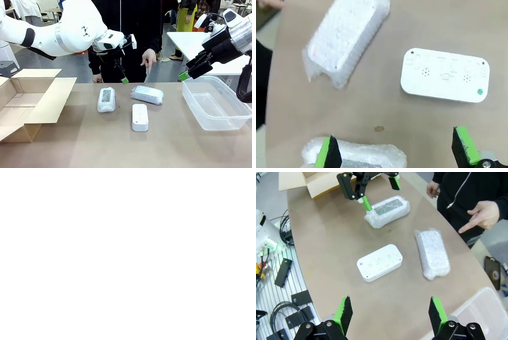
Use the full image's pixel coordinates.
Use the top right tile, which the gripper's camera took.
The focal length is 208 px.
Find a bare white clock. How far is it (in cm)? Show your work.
Pixel: (444, 75)
Opposite edges: (442, 98), (448, 53)
Span in pixels = √((448 − 442)² + (98 − 53)²) = 45 px
Real span ≈ 6.9 cm
Depth = focal length × real span / span in pixels = 208 × 6.9 / 45 = 31.9 cm
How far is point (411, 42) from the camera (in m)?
0.361
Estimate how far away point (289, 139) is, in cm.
37.6
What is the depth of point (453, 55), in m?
0.303
